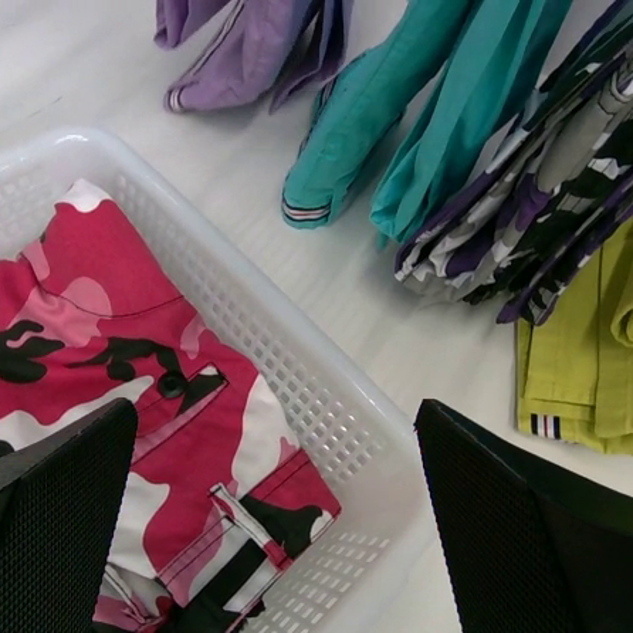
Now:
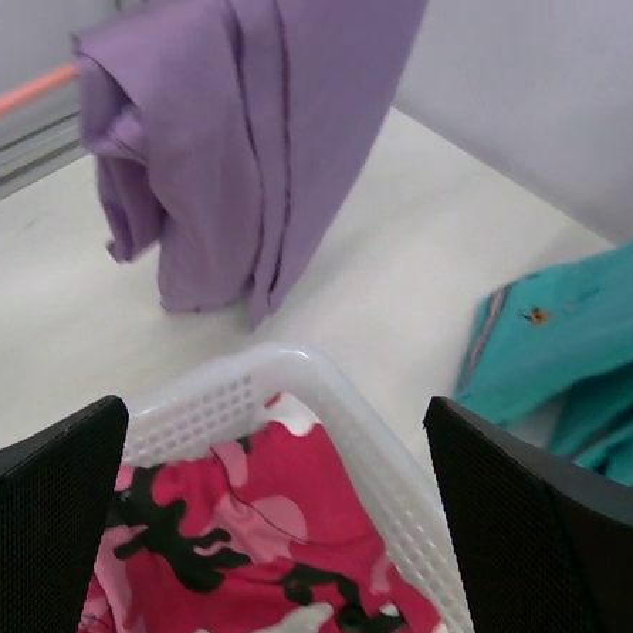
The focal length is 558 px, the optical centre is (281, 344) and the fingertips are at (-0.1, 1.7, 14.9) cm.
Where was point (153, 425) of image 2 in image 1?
out of view
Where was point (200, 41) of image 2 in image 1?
out of view
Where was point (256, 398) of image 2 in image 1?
[53, 192]
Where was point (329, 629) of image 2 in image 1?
[151, 395]
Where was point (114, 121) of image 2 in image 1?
out of view
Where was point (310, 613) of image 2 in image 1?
[131, 386]
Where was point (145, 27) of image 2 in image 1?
out of view
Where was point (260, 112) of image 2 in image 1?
out of view
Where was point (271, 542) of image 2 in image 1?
[82, 325]
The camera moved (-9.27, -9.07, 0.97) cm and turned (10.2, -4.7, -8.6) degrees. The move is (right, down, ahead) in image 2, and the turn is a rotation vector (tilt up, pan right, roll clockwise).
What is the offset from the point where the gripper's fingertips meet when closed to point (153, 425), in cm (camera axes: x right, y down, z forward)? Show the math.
In image 1: out of view, so can't triangulate
Depth by eye ≈ 35.3 cm
Right of the camera = (x − centre x) × depth ÷ focal length = (153 − 281) × 35.3 ÷ 558 = -8.1 cm
Down from the camera = (y − centre y) × depth ÷ focal length = (425 − 344) × 35.3 ÷ 558 = 5.1 cm
Offset = (right, down, depth) − fingertips = (-8.1, 5.1, 35.3) − (-0.1, 1.7, 14.9) = (-8.0, 3.4, 20.4) cm
Between the fingers? no
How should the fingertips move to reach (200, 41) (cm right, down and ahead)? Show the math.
In image 1: out of view, so can't triangulate
Depth by eye ≈ 24.0 cm
Right of the camera ≈ -3.5 cm
Down from the camera ≈ -13.2 cm
Offset = (right, down, depth) − fingertips = (-3.5, -13.2, 24.0) − (-0.1, 1.7, 14.9) = (-3.4, -14.9, 9.1) cm
Between the fingers? no
